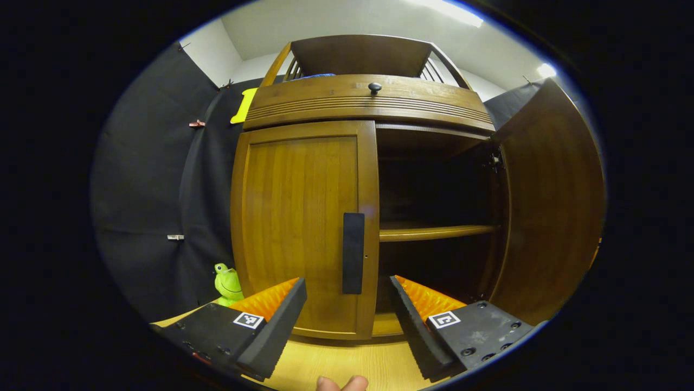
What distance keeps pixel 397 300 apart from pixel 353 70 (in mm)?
927

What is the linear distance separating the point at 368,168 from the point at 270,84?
0.41 metres

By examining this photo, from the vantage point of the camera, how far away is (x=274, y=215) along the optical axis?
0.961 feet

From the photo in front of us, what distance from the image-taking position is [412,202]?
0.64 metres

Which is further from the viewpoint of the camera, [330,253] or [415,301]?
[330,253]

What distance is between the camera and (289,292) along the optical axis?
11.3 cm

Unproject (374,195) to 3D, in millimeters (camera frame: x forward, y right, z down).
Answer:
(286, 47, -5)

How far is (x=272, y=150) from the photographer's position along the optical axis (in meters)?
0.30

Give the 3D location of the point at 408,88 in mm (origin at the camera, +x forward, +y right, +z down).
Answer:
(292, 136, -274)

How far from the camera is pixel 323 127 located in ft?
0.97

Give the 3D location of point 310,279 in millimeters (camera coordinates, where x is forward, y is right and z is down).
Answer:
(285, -67, 171)

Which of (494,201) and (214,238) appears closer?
(494,201)

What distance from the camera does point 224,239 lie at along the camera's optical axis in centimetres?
71.4

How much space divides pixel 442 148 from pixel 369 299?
0.46 metres

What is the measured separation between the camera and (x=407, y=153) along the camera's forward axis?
20.64 inches

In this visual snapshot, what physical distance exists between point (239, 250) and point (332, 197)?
22.1 cm

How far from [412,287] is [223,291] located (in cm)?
53.8

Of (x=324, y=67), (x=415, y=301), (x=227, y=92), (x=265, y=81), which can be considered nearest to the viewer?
(x=415, y=301)

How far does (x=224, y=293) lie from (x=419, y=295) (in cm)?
54.6

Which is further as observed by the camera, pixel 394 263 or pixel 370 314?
pixel 394 263

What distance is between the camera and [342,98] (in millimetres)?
299

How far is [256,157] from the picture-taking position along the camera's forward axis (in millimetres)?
300

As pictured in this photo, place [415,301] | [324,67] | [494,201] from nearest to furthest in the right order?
[415,301]
[494,201]
[324,67]
